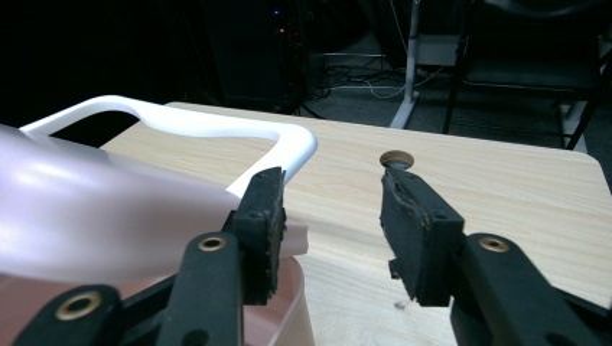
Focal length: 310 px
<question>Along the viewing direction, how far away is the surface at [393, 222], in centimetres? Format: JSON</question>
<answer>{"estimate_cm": 9.5}</answer>
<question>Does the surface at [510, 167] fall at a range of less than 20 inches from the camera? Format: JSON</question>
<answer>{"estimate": true}</answer>
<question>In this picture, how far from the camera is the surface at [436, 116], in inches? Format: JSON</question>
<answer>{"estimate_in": 64.9}</answer>
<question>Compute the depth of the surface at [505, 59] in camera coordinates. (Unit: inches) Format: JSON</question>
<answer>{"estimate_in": 42.7}</answer>
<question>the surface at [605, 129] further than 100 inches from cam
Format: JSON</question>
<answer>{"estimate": false}</answer>
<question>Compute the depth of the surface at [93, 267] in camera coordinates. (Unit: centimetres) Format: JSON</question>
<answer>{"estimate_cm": 8.6}</answer>
